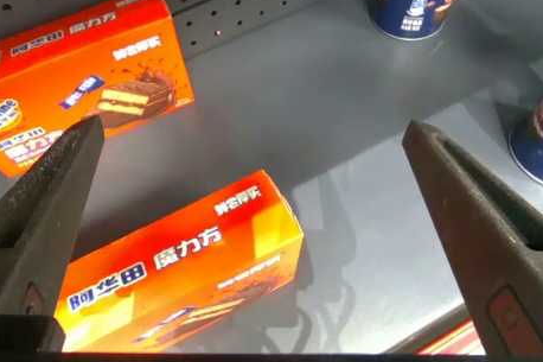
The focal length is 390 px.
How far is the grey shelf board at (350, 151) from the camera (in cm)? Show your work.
Physical span ≈ 29.1 cm
Edges: (291, 15), (426, 324)
Span in the image = √((426 − 291)² + (324 − 15)²) = 337 px
Depth = focal length × physical span / span in the image = 390 × 29.1 / 337 = 33.7 cm
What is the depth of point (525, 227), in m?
0.082
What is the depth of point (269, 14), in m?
0.380
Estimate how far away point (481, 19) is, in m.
0.380
